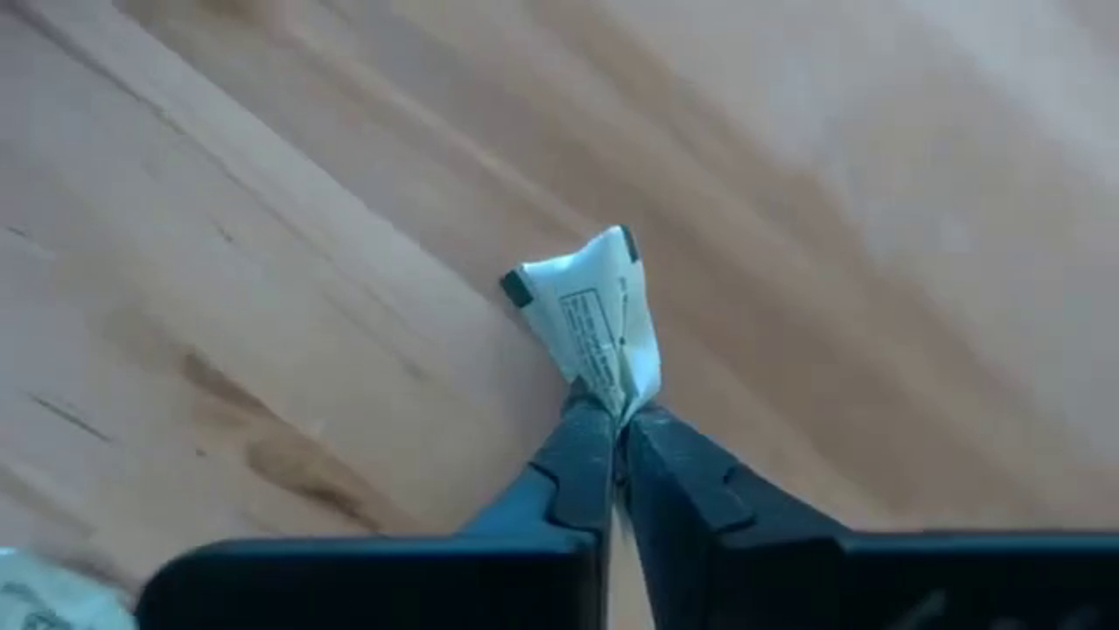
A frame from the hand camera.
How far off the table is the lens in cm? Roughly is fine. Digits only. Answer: 11
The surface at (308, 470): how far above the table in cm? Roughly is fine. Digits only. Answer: 0
